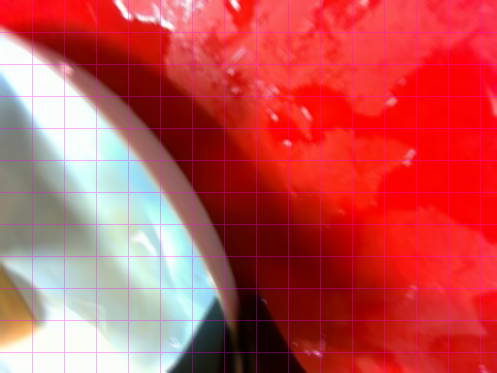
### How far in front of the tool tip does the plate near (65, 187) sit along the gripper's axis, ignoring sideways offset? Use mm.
25 mm

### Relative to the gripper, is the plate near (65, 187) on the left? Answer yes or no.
yes

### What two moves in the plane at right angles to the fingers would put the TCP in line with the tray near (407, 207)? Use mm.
right: 35 mm, up: 38 mm

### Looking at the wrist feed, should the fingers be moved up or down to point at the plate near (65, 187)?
up

